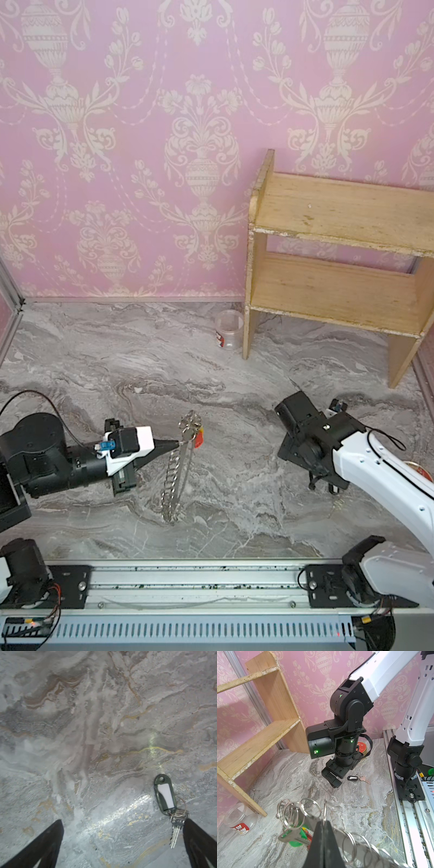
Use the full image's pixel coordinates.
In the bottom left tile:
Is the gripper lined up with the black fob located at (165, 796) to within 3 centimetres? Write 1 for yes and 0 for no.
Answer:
0
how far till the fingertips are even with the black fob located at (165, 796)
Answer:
56 millimetres
